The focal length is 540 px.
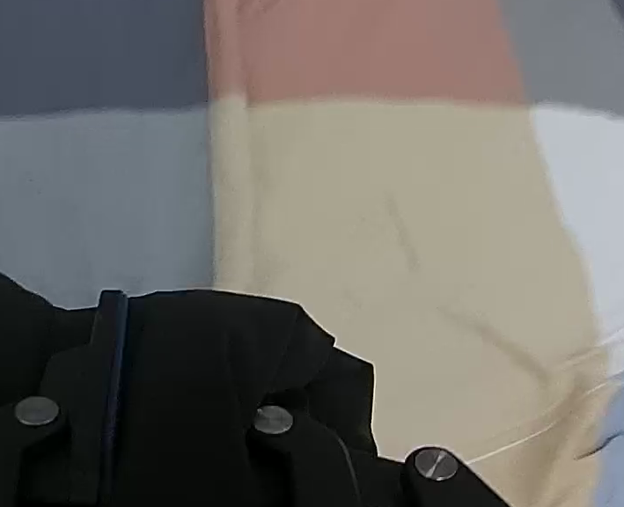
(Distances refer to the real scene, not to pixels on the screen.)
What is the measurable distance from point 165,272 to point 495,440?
17.2 centimetres

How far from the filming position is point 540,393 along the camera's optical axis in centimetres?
25.2

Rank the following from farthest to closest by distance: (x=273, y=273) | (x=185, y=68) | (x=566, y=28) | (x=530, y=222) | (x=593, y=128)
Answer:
(x=566, y=28), (x=593, y=128), (x=530, y=222), (x=185, y=68), (x=273, y=273)

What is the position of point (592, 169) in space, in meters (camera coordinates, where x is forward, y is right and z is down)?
(0.327, 0.193, -0.046)

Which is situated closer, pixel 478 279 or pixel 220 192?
pixel 220 192

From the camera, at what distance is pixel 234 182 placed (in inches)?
9.54

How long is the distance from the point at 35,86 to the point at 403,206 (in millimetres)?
196

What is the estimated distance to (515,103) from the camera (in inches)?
12.82

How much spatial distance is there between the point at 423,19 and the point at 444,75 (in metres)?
0.044

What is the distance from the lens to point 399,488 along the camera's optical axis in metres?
0.082

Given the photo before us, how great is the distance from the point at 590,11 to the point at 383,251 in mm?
332

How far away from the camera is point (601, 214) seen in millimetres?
315

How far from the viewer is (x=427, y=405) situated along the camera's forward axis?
9.27 inches

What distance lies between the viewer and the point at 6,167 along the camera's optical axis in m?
0.221

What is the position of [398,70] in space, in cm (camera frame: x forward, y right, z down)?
(30.3, 5.4, -10.3)

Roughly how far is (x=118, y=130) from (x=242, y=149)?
0.060m

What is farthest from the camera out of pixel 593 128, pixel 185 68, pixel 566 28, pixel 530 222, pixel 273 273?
pixel 566 28

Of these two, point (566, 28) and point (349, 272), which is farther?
point (566, 28)

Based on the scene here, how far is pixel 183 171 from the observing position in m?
0.239

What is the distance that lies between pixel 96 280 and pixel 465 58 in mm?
258

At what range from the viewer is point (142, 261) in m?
0.222

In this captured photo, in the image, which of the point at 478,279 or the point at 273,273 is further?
the point at 478,279

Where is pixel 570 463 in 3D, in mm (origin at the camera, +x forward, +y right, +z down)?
(243, 139, 108)
